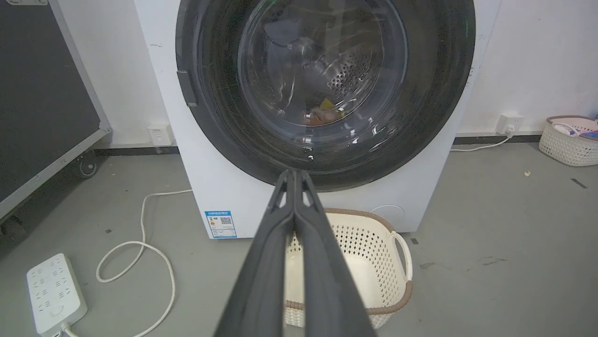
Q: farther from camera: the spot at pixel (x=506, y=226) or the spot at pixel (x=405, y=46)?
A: The spot at pixel (x=506, y=226)
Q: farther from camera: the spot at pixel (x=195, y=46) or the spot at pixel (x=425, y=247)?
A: The spot at pixel (x=425, y=247)
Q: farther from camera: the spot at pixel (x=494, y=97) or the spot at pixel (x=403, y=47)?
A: The spot at pixel (x=494, y=97)
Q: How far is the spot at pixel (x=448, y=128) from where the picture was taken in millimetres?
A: Around 481 millimeters
